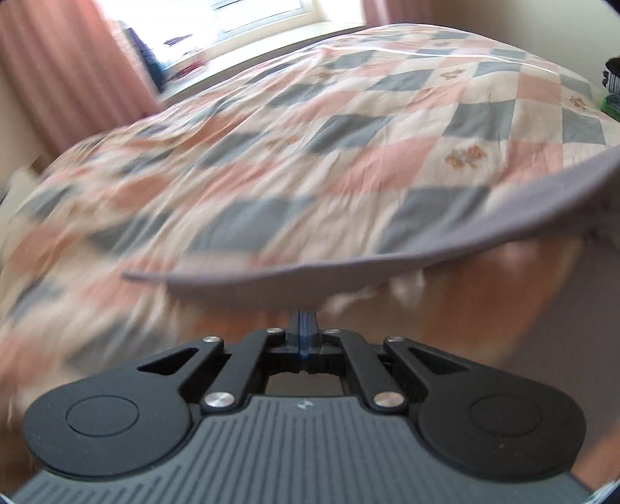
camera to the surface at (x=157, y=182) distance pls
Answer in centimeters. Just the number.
58.2
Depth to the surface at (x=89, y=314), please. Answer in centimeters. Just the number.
34.8
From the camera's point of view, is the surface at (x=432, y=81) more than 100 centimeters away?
No
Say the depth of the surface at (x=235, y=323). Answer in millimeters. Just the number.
327
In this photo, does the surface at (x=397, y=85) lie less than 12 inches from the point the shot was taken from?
No
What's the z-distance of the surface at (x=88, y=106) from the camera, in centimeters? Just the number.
118.7
